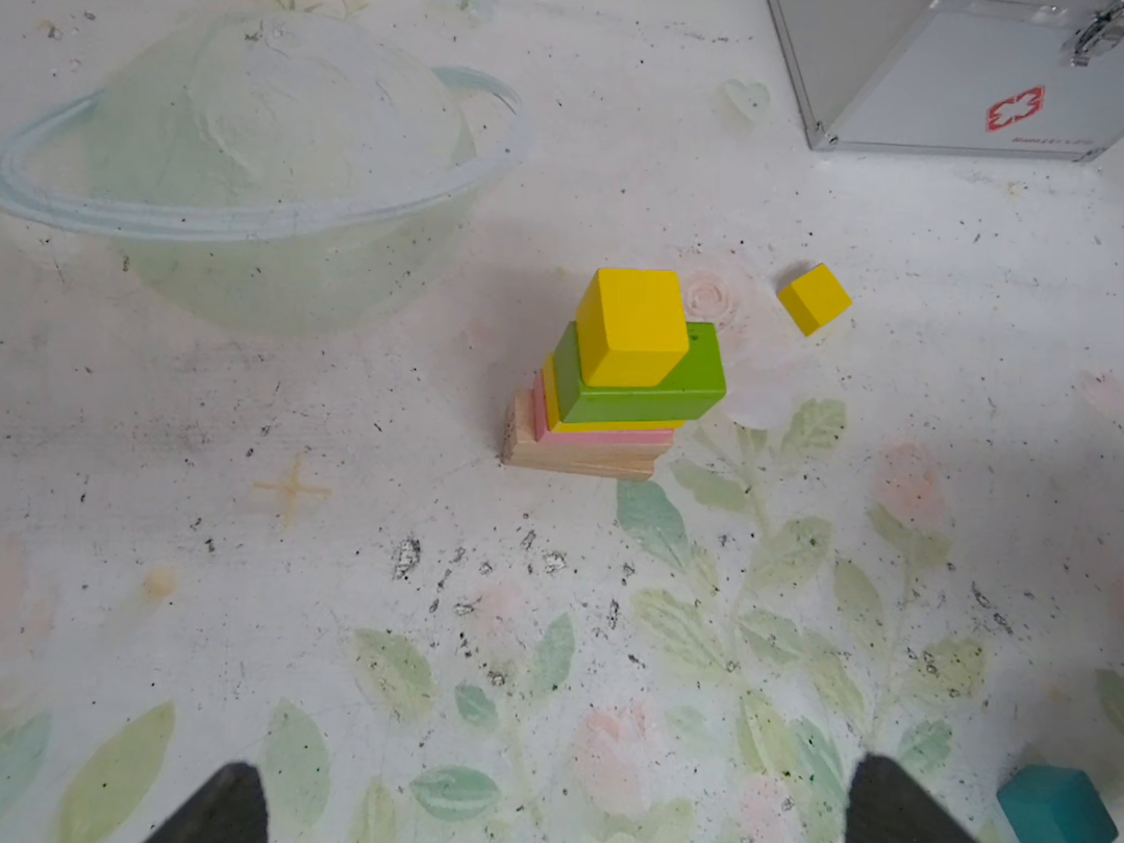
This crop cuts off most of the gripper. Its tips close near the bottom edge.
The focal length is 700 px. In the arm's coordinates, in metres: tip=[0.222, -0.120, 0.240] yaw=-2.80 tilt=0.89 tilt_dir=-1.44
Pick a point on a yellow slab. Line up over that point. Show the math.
Yellow slab: at (549, 393)
Going straight down, the gripper lands at: (423, 752)
Error right in the picture ~ 0.039 m
Error up in the picture ~ 0.130 m
Picture right, in the arm's axes = (cos(yaw), sin(yaw)) = (cos(-2.80), sin(-2.80)) = (-0.942, -0.335)
Picture up, in the arm's axes = (-sin(yaw), cos(yaw)) = (0.335, -0.942)
Move = error right * picture right + error up * picture up = 0.039 * (-0.942, -0.335) + 0.130 * (0.335, -0.942) = (0.007, -0.136) m
New position = tip + move = (0.222, -0.120) + (0.007, -0.136) = (0.229, -0.256) m
Distance to move = sqrt(0.007**2 + (-0.136)**2) = 0.136 m
Lined up already (within 0.02 m)? 0.136 >= 0.02, so no
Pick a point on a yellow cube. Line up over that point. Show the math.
Yellow cube: at (631, 327)
Going straight down, the gripper lands at: (423, 752)
Error right in the picture ~ 0.051 m
Error up in the picture ~ 0.125 m
Picture right, in the arm's axes = (cos(yaw), sin(yaw)) = (cos(-2.80), sin(-2.80)) = (-0.942, -0.335)
Picture up, in the arm's axes = (-sin(yaw), cos(yaw)) = (0.335, -0.942)
Move = error right * picture right + error up * picture up = 0.051 * (-0.942, -0.335) + 0.125 * (0.335, -0.942) = (-0.006, -0.135) m
New position = tip + move = (0.222, -0.120) + (-0.006, -0.135) = (0.216, -0.255) m
Distance to move = sqrt((-0.006)**2 + (-0.135)**2) = 0.135 m
Lined up already (within 0.02 m)? 0.135 >= 0.02, so no
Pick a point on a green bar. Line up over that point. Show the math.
Green bar: at (647, 403)
Going straight down, the gripper lands at: (423, 752)
Error right in the picture ~ 0.072 m
Error up in the picture ~ 0.118 m
Picture right, in the arm's axes = (cos(yaw), sin(yaw)) = (cos(-2.80), sin(-2.80)) = (-0.942, -0.335)
Picture up, in the arm's axes = (-sin(yaw), cos(yaw)) = (0.335, -0.942)
Move = error right * picture right + error up * picture up = 0.072 * (-0.942, -0.335) + 0.118 * (0.335, -0.942) = (-0.028, -0.135) m
New position = tip + move = (0.222, -0.120) + (-0.028, -0.135) = (0.194, -0.255) m
Distance to move = sqrt((-0.028)**2 + (-0.135)**2) = 0.138 m
Lined up already (within 0.02 m)? 0.138 >= 0.02, so no
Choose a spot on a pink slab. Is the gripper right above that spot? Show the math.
Pink slab: at (598, 439)
Going straight down, the gripper lands at: (423, 752)
Error right in the picture ~ 0.064 m
Error up in the picture ~ 0.117 m
Picture right, in the arm's axes = (cos(yaw), sin(yaw)) = (cos(-2.80), sin(-2.80)) = (-0.942, -0.335)
Picture up, in the arm's axes = (-sin(yaw), cos(yaw)) = (0.335, -0.942)
Move = error right * picture right + error up * picture up = 0.064 * (-0.942, -0.335) + 0.117 * (0.335, -0.942) = (-0.021, -0.132) m
New position = tip + move = (0.222, -0.120) + (-0.021, -0.132) = (0.201, -0.252) m
Distance to move = sqrt((-0.021)**2 + (-0.132)**2) = 0.134 m
Lined up (within 0.02 m)? 0.134 >= 0.02, so no
